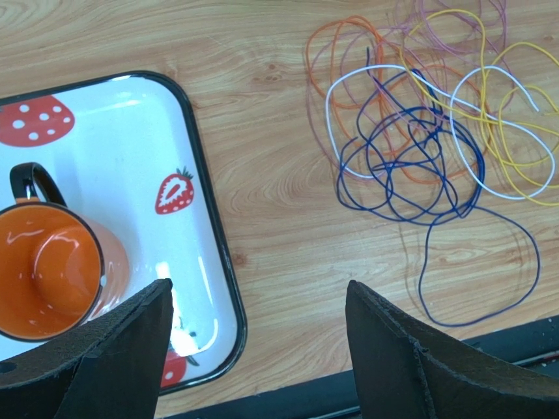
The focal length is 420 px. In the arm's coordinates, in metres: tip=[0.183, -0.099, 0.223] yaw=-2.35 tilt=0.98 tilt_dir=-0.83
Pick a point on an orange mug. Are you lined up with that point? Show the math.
Orange mug: at (45, 269)
Going straight down, the gripper lands at: (241, 286)
Gap right in the picture ≈ -0.160 m
Gap up in the picture ≈ 0.012 m
Picture right, in the arm's axes = (cos(yaw), sin(yaw)) = (cos(-2.35), sin(-2.35)) = (-0.703, -0.711)
Picture up, in the arm's axes = (-sin(yaw), cos(yaw)) = (0.711, -0.703)
Move = gap right · picture right + gap up · picture up = -0.160 · (-0.703, -0.711) + 0.012 · (0.711, -0.703) = (0.121, 0.105) m
New position = tip + move = (0.183, -0.099) + (0.121, 0.105) = (0.304, 0.006) m
Length of the move = √(0.121² + 0.105²) = 0.160 m
Lined up (within 0.02 m)? 0.160 ≥ 0.02, so no
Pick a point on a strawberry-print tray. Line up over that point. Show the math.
Strawberry-print tray: at (106, 129)
Going straight down, the gripper lands at: (241, 286)
Gap right in the picture ≈ -0.117 m
Gap up in the picture ≈ 0.132 m
Picture right, in the arm's axes = (cos(yaw), sin(yaw)) = (cos(-2.35), sin(-2.35)) = (-0.703, -0.711)
Picture up, in the arm's axes = (-sin(yaw), cos(yaw)) = (0.711, -0.703)
Move = gap right · picture right + gap up · picture up = -0.117 · (-0.703, -0.711) + 0.132 · (0.711, -0.703) = (0.176, -0.010) m
New position = tip + move = (0.183, -0.099) + (0.176, -0.010) = (0.359, -0.109) m
Length of the move = √(0.176² + (-0.010)²) = 0.176 m
Lined up before the move (within 0.02 m)? 0.176 ≥ 0.02, so no
